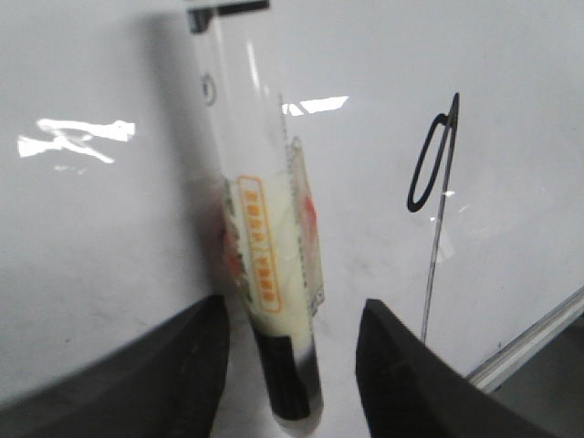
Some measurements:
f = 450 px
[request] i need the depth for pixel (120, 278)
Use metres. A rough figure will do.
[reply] 0.10 m
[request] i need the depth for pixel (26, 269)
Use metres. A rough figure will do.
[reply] 0.09 m
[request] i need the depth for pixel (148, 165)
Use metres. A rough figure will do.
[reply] 0.10 m
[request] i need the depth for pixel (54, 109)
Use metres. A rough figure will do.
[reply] 0.09 m
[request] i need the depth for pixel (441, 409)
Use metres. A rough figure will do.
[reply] 0.07 m
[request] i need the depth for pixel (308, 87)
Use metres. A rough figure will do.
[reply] 0.12 m
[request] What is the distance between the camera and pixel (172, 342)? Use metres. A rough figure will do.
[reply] 0.09 m
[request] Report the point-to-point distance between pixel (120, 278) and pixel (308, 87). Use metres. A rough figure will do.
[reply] 0.06 m
